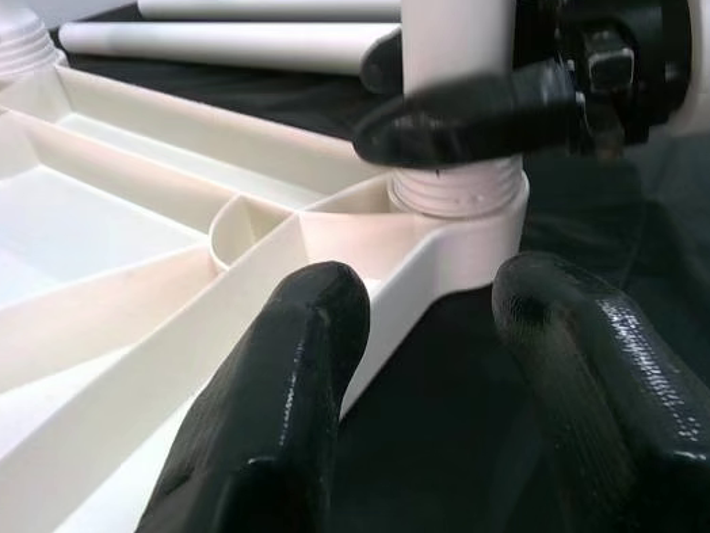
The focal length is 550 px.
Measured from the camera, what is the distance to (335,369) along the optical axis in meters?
0.08

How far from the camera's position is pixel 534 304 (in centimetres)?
7.9

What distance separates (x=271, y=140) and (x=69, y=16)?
388 millimetres

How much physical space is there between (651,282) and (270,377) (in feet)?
0.65

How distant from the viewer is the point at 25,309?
0.618ft

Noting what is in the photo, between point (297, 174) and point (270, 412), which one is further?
point (297, 174)

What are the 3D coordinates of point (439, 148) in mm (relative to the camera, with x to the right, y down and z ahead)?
(25, -35, 163)

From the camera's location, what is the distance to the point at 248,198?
0.715ft

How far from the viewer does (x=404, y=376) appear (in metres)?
0.19

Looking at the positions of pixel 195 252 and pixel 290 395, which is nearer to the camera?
pixel 290 395

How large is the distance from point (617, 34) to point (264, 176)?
182 millimetres

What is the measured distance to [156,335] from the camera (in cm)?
16.2

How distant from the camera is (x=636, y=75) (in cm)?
14.8

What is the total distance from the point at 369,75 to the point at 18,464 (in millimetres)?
185

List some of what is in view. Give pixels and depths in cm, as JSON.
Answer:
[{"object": "corner socket", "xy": [481, 248], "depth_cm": 20.5}, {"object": "leg", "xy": [455, 57], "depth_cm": 17.1}]

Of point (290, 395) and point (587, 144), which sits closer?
point (290, 395)

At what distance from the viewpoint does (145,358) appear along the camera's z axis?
0.530ft

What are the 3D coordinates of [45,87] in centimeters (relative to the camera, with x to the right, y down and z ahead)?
(-17.8, -10.3, 32.3)
